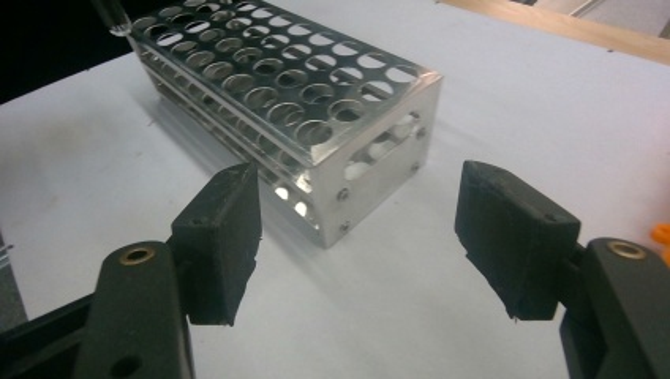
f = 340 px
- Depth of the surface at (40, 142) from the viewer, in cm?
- 30 centimetres.
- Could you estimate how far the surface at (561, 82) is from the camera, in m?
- 0.30 metres.
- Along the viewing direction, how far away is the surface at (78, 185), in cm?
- 27 centimetres.
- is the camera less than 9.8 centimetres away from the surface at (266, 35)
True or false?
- False.
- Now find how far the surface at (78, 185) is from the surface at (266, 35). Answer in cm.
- 19 centimetres.
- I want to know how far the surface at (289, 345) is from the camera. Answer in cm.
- 18 centimetres.
